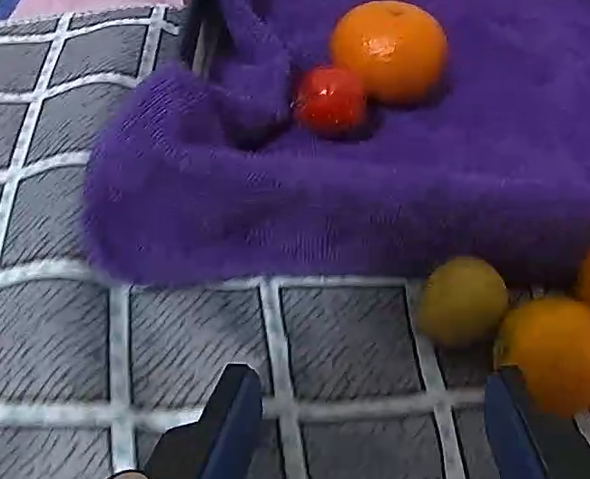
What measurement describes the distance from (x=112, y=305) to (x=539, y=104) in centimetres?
18.2

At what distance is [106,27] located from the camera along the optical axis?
8.14 inches

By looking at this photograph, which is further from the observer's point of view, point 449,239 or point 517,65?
point 517,65

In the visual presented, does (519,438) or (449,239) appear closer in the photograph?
(519,438)

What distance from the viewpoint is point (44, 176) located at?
160 millimetres

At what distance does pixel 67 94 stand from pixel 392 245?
126 millimetres

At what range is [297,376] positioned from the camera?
0.449 ft

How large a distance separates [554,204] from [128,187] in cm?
11.1

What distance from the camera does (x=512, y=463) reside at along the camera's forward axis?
0.284ft

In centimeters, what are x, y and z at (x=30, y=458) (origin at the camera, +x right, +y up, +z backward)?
(-6.4, -5.1, -11.4)

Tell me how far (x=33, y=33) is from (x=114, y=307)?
139 mm

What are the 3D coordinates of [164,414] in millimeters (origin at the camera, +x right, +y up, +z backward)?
(-32, -41, -127)

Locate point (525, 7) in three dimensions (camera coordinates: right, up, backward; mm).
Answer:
(120, 126, -263)

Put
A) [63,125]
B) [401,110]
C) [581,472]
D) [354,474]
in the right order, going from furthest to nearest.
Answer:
[401,110] > [63,125] > [354,474] > [581,472]

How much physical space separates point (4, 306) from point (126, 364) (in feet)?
0.127

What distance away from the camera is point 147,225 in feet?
0.444

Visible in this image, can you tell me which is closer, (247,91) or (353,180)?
(353,180)

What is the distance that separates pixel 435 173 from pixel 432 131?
0.201 ft

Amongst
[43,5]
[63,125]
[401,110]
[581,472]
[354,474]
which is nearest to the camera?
[581,472]

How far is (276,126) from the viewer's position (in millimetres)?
177

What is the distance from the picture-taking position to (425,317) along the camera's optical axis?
0.141m

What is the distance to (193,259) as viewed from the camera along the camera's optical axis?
143mm

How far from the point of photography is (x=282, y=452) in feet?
0.409
